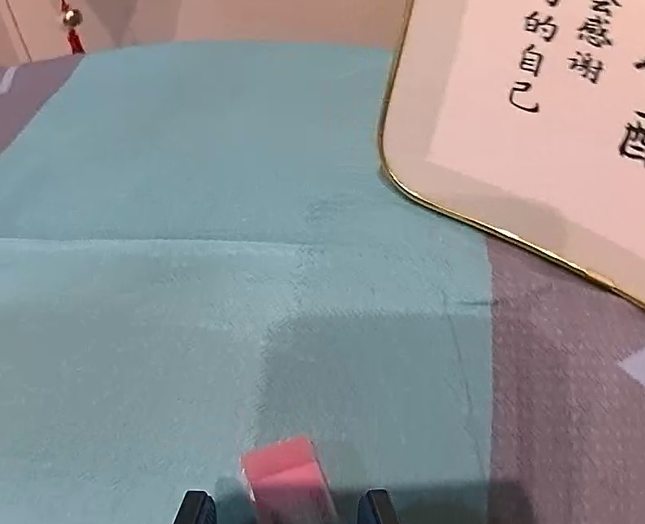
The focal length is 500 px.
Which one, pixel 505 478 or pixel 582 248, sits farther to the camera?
pixel 582 248

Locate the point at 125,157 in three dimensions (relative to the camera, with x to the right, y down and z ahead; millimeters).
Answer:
(-93, -54, 227)

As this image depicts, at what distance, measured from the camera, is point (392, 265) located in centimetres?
17.7

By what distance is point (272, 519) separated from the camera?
11.3cm

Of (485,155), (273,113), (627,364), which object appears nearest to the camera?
(627,364)

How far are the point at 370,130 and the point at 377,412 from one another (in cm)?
13.9

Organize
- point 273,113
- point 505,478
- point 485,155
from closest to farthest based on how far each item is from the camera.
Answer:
point 505,478 → point 485,155 → point 273,113

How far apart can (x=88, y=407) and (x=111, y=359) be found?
0.02m

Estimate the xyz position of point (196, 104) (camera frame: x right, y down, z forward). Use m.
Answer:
(-0.064, -0.086, 0.254)

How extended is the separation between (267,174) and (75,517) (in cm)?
15.1

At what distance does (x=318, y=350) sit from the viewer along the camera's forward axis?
0.510 feet

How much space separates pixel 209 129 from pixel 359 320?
130 millimetres

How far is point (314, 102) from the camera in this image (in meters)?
0.25

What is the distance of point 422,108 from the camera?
7.16 inches

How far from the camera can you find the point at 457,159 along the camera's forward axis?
7.18 inches

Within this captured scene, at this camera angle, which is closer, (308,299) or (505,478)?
(505,478)

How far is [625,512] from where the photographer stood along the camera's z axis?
118 mm

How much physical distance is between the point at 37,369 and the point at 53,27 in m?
0.57

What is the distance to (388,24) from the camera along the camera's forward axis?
0.48 m

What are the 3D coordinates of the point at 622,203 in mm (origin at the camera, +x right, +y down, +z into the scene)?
(107, -26, 157)

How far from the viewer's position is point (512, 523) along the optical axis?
0.389 ft

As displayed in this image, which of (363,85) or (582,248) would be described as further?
(363,85)

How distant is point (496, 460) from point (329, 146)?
5.88 inches
